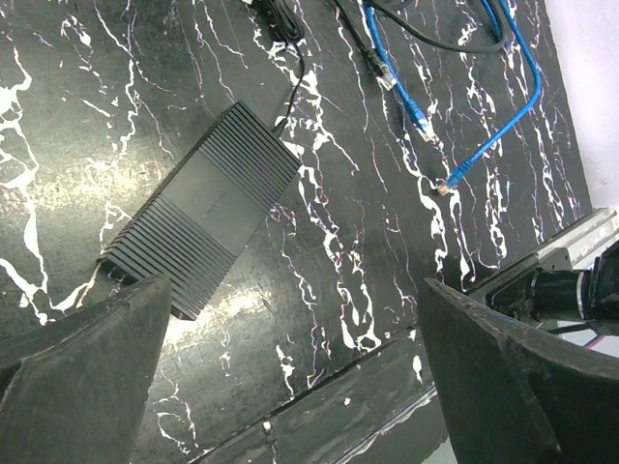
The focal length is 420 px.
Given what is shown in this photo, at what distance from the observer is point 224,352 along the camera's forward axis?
0.963ft

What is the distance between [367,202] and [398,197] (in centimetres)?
4.4

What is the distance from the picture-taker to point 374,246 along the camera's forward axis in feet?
1.270

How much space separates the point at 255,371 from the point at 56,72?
0.779 ft

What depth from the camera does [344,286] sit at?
1.189ft

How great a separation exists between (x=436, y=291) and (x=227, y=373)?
20.6 centimetres

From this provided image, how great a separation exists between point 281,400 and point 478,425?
0.238 metres

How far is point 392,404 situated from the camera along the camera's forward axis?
15.08 inches

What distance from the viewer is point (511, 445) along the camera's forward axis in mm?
85

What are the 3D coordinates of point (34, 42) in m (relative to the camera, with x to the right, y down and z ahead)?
(-0.164, -0.113, 0.243)

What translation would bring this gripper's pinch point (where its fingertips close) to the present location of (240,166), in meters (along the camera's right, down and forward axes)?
(-0.042, -0.064, 0.139)

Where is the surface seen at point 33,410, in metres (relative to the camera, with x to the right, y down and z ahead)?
(-0.049, 0.031, 0.071)

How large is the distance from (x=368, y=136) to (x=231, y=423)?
27.2 cm

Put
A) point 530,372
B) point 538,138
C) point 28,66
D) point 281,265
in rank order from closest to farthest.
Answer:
1. point 530,372
2. point 28,66
3. point 281,265
4. point 538,138

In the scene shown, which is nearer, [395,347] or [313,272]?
[313,272]

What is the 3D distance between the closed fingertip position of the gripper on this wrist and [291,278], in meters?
0.184

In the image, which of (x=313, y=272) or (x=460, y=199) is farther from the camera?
(x=460, y=199)

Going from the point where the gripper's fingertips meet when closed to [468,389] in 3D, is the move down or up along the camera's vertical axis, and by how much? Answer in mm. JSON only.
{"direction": "down", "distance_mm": 21}

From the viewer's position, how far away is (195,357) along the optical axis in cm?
28.2

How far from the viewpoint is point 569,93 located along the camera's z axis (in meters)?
0.660

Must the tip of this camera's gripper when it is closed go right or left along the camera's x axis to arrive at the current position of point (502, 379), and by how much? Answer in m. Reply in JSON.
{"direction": "right", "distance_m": 0.047}

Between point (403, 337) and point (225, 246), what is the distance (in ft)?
0.702

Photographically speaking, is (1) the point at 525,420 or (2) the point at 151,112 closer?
(1) the point at 525,420

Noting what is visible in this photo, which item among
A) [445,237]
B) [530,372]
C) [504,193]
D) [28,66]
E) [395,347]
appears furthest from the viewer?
[504,193]

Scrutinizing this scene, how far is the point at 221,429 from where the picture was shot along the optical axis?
287 mm

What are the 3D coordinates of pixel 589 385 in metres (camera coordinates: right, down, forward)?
(0.042, 0.023, 0.063)

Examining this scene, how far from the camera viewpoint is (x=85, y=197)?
9.90 inches
